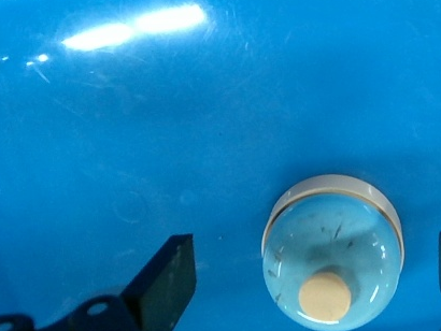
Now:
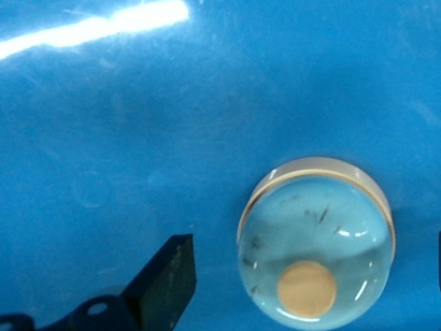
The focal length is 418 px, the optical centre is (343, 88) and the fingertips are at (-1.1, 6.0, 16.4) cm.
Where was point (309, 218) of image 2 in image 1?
[324, 234]
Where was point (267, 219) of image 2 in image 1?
[287, 235]
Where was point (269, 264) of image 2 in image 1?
[290, 275]
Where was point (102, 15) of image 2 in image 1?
[126, 35]
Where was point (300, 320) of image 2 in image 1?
[320, 323]
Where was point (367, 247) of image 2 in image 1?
[377, 257]
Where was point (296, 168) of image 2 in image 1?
[312, 186]
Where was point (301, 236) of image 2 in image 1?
[318, 250]
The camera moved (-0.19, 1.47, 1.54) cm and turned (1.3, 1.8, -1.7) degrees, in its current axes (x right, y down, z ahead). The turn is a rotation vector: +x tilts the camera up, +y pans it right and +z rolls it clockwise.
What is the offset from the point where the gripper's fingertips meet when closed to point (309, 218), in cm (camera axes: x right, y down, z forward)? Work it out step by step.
Same point in image 1: (324, 234)
Lens distortion: small
With the camera's turn undone = (324, 234) rotated by (-1.3, -1.8, 1.7) degrees = (306, 244)
Shift in y = 244 - 218 = 26 px
Pixels from centre = 244 - 88 = 156 px
Depth = (focal length · move down - pixels from centre · move ahead) / shift = (418 · 1.47 - 156 · 1.54) / 26 = (614.46 - 240.24) / 26 = 374.22 / 26 = 14.4 cm
Right of the camera = (x - centre x) · depth / focal length = (309 - 343) · 14.4 / 418 = -1.2 cm
Down from the camera = (y - centre y) · depth / focal length = (218 - 88) · 14.4 / 418 = 4.5 cm
Offset = (right, down, depth) - fingertips = (-1.2, 4.5, 14.4) - (-1.1, 6.0, 16.4) = (-0.1, -1.5, -2.0) cm
If I closed now, would that point be between the fingertips? maybe
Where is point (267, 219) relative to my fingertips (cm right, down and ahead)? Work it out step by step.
Same point in image 1: (287, 235)
Lens distortion: small
With the camera's turn undone = (287, 235) rotated by (-1.3, -1.8, 1.7) degrees = (269, 245)
Shift in y = 245 - 219 = 26 px
Pixels from centre = 245 - 88 = 157 px
Depth = (focal length · move down - pixels from centre · move ahead) / shift = (418 · 1.47 - 157 · 1.54) / 26 = (614.46 - 241.78) / 26 = 372.68 / 26 = 14.3 cm
Right of the camera = (x - centre x) · depth / focal length = (267 - 343) · 14.3 / 418 = -2.6 cm
Down from the camera = (y - centre y) · depth / focal length = (219 - 88) · 14.3 / 418 = 4.5 cm
Offset = (right, down, depth) - fingertips = (-2.6, 4.5, 14.3) - (-1.1, 6.0, 16.4) = (-1.5, -1.5, -2.1) cm
If I closed now, would that point be between the fingertips? maybe
